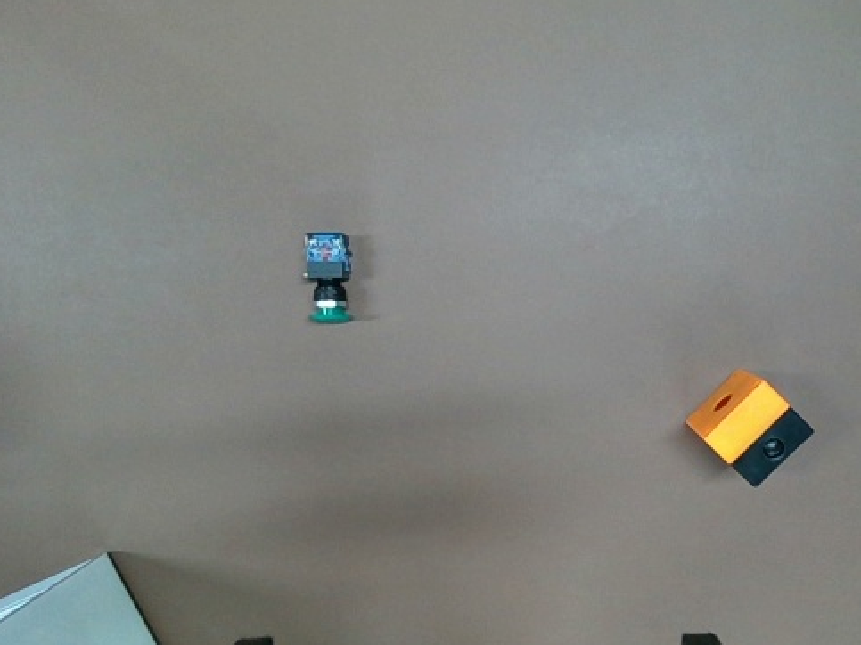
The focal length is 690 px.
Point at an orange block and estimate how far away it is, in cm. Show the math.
Pixel: (737, 416)
Edges: (708, 443), (769, 383)
Size in pixels = √((769 - 708)² + (443 - 383)²) = 86 px
Physical size ≈ 7.2 cm
Distance from the camera = focal length · physical size / size in pixels = 690 · 7.2 / 86 = 57.8 cm
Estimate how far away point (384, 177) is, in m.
0.622
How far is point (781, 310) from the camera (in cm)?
64.2
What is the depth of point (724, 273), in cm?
63.7
